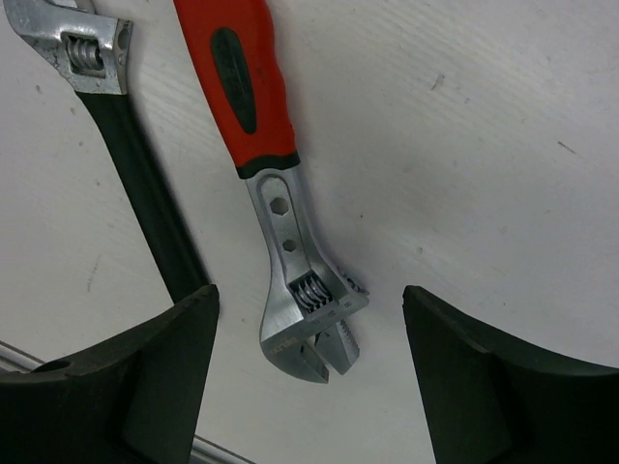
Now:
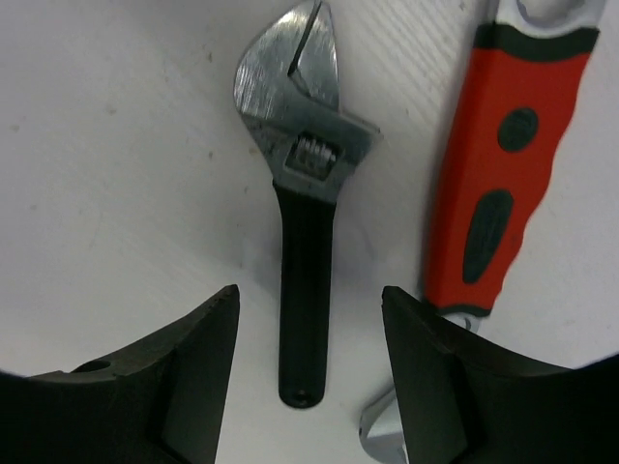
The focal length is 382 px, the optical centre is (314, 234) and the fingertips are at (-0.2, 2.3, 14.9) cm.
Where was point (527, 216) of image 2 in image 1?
[262, 43]
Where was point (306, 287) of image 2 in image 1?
[139, 181]
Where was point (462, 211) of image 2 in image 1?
[203, 60]
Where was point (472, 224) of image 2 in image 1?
[217, 70]
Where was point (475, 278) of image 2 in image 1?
[253, 125]
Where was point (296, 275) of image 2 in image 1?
[126, 171]
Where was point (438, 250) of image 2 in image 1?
[214, 109]
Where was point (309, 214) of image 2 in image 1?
[109, 110]
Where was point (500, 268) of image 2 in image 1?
[268, 106]
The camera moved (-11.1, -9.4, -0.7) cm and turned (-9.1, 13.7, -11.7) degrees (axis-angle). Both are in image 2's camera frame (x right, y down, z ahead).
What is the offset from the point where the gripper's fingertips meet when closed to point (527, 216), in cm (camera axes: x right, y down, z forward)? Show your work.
Same point in image 1: (262, 43)
Lens distortion: small
Corrected for the turn = (262, 43) rotated by (9.1, -13.7, 11.7) degrees = (208, -72)
Disparity in x = 208 - 527 = -319 px
Pixels from centre = 208 - 314 = -106 px
Depth = (focal length * move right - pixels from centre * move ahead) / disparity = (382 * (-11.1) - (-106) * (-0.7)) / (-319) = (-4240.2 - 74.2) / (-319) = -4314.4 / (-319) = 13.5 cm
Right of the camera = (x - centre x) * depth / focal length = (527 - 314) * 13.5 / 382 = 7.5 cm
Down from the camera = (y - centre y) * depth / focal length = (216 - 234) * 13.5 / 382 = -0.6 cm
Offset = (right, down, depth) - fingertips = (7.5, -0.6, 13.5) - (-0.2, 2.3, 14.9) = (7.7, -2.9, -1.4) cm
Between the fingers? no
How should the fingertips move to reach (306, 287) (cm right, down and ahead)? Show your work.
Same point in image 1: (139, 181)
Lens distortion: small
Corrected for the turn = (139, 181) rotated by (9.1, -13.7, 11.7) degrees = (26, 51)
Disparity in x = 26 - 306 = -280 px
Pixels from centre = 26 - 314 = -288 px
Depth = (focal length * move right - pixels from centre * move ahead) / disparity = (382 * (-11.1) - (-288) * (-0.7)) / (-280) = (-4240.2 - 201.6) / (-280) = -4441.8 / (-280) = 15.9 cm
Right of the camera = (x - centre x) * depth / focal length = (306 - 314) * 15.9 / 382 = -0.3 cm
Down from the camera = (y - centre y) * depth / focal length = (287 - 234) * 15.9 / 382 = 2.2 cm
Offset = (right, down, depth) - fingertips = (-0.3, 2.2, 15.9) - (-0.2, 2.3, 14.9) = (-0.1, -0.1, 1.0) cm
Between the fingers? maybe
